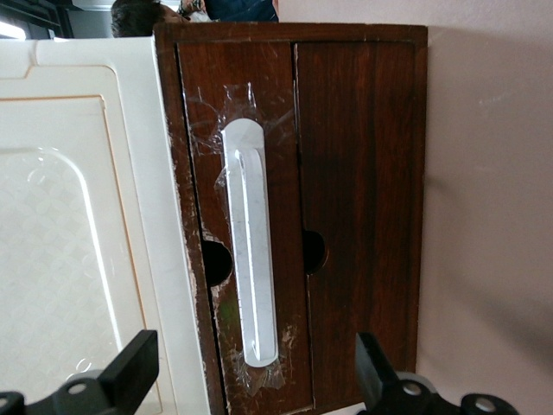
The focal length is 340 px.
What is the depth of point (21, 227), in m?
0.24
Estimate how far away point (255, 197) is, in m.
0.23
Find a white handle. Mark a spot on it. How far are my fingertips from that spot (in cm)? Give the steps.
Where the fingertips would meet: pixel (254, 319), depth ≈ 16.3 cm
White handle: pixel (251, 260), depth ≈ 23.6 cm
Ahead = object depth − fingertip depth = 23.6 − 16.3 = 7.3 cm
Right of the fingertips ≈ -0.7 cm
Down from the fingertips ≈ -1.8 cm
Total distance = √(ahead² + right² + down²) = √(7.3² + (-0.7)² + (-1.8)²) = 7.6 cm
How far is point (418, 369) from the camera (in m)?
0.35
